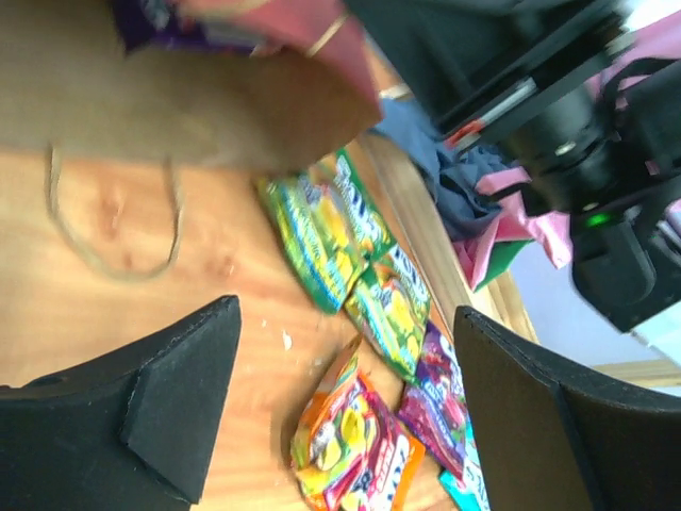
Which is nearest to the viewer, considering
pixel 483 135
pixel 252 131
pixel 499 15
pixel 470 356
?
pixel 470 356

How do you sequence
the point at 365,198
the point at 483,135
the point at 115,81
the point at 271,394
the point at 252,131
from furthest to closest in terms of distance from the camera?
the point at 365,198, the point at 252,131, the point at 271,394, the point at 115,81, the point at 483,135

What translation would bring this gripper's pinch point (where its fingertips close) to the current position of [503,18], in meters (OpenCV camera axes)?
(0.075, -0.132, 0.044)

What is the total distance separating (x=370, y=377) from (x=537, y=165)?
273mm

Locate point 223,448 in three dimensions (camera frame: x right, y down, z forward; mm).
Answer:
(-84, 129, 282)

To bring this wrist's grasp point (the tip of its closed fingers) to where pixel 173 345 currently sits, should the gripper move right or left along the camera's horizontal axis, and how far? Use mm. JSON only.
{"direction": "left", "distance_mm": 40}

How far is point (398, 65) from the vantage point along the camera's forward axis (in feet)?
0.699

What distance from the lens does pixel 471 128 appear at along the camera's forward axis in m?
0.220

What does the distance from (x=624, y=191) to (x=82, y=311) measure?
337 millimetres

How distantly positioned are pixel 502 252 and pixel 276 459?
42.8cm

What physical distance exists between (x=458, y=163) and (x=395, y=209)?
13.5 centimetres

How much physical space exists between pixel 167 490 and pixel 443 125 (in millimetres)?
204

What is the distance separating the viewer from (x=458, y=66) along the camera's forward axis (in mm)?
208

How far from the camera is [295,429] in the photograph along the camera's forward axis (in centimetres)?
33.6

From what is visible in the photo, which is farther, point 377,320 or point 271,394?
point 377,320

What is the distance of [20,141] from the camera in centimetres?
22.7

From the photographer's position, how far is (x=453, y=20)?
0.646ft

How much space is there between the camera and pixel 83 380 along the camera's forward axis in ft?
0.242

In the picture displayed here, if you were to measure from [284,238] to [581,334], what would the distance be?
2.316 feet

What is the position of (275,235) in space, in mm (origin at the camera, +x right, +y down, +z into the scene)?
(-64, -21, 373)

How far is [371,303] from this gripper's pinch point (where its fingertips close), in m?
0.282

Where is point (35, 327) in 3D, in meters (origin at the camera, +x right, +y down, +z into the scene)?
(-0.162, 0.035, 0.214)

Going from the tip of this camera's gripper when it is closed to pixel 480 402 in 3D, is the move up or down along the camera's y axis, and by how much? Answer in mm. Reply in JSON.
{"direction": "down", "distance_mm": 22}

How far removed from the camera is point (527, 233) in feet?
1.572

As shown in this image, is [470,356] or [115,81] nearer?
[470,356]

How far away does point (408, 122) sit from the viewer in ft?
1.717

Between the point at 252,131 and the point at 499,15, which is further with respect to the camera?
the point at 252,131
